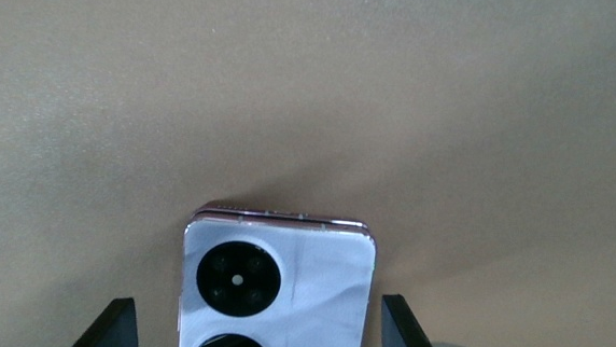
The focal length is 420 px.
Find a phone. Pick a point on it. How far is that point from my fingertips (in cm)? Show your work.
Where the fingertips would meet: at (259, 303), depth ≈ 16.4 cm
Phone: at (276, 289), depth ≈ 15.5 cm
Forward = object depth - fingertip depth = 15.5 - 16.4 = -0.9 cm
Right of the fingertips ≈ 0.7 cm
Down from the fingertips ≈ -0.9 cm
Straight-line distance = √(forward² + right² + down²) = √((-0.9)² + 0.7² + (-0.9)²) = 1.5 cm
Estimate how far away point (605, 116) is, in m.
0.16
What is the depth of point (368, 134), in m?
0.16
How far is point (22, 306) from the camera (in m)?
0.18
